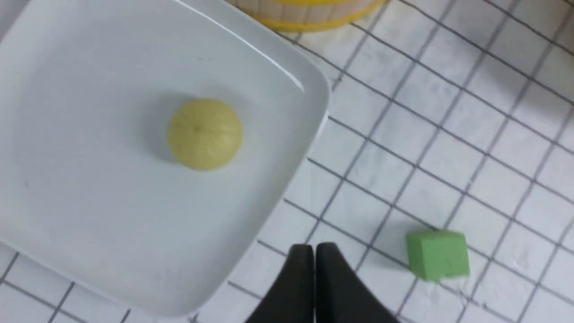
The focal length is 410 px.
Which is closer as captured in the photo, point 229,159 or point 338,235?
point 229,159

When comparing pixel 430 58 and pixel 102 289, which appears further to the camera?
pixel 430 58

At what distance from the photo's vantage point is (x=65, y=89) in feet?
1.049

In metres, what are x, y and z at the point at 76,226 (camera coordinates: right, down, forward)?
(-0.170, 0.045, 0.318)

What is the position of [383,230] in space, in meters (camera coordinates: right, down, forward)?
(0.074, 0.051, 0.340)

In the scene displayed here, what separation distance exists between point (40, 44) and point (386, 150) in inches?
11.28

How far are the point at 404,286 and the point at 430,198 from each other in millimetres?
76

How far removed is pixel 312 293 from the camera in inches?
3.75

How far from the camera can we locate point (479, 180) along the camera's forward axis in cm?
34.7

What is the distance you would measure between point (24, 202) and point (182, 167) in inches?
4.85

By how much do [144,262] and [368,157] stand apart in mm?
199

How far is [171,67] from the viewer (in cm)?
32.5

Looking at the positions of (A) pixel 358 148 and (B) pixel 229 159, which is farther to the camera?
(A) pixel 358 148

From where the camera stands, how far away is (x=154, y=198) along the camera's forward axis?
0.322 meters

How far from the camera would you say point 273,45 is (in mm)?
318

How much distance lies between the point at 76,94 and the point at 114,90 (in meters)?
0.029

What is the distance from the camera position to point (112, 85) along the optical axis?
0.322 m

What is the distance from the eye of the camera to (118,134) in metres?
0.322

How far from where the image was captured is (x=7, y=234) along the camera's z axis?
0.311 meters

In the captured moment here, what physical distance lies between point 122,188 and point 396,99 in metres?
0.234

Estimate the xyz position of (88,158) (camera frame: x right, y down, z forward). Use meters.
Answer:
(-0.162, -0.008, 0.320)
